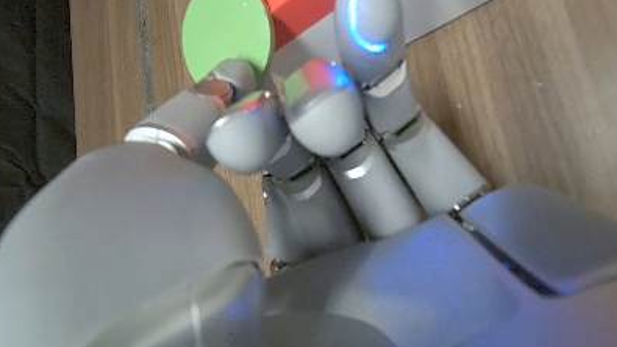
Q1. Along the viewing direction, how far away is the spot at pixel (477, 286)? In mm, please. A rough figure will do.
A1. roughly 65 mm

Q2. Find the distance between the spot at pixel (97, 91) and the coin seen at (228, 24). In mm, please. A rough figure will do.
A2. roughly 462 mm

Q3. What's the distance from my viewpoint to the coin seen at (228, 24)? In mm, please. A rough figure will do.
A3. roughly 126 mm

Q4. Between the spot at pixel (503, 153) and the spot at pixel (389, 157), how far is it? In mm, please. A rough figure will do.
A4. roughly 84 mm

Q5. Check: the spot at pixel (466, 32) nearer than 250 mm to camera?
A5. yes

